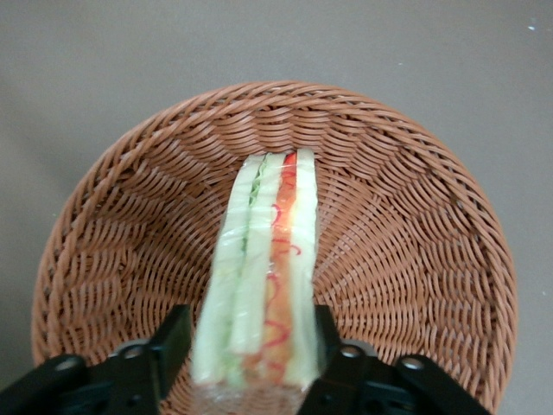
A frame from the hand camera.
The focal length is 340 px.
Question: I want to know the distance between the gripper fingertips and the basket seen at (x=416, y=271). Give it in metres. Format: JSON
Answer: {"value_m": 0.142}

